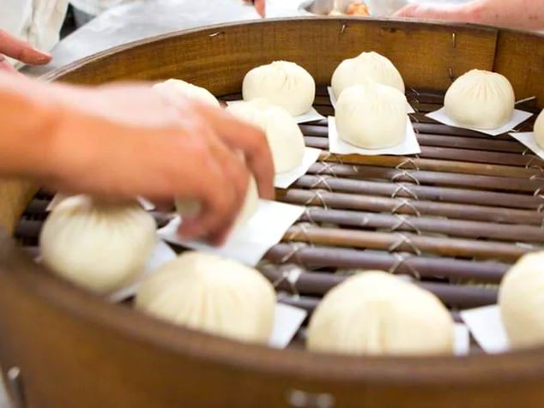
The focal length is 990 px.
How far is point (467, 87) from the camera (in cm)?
75.9
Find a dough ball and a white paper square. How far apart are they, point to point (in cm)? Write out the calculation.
Dough ball: pixel (381, 319), depth ~ 50.4 cm
White paper square: pixel (244, 234), depth ~ 61.0 cm
Difference across the image ~ 8.1 cm
Depth difference = 61.0 - 50.4 = 10.6 cm
Distance = sqrt(difference across the image**2 + depth difference**2) = sqrt(8.1**2 + 10.6**2) = 13.3 cm
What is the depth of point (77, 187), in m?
0.486
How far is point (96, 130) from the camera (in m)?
0.478
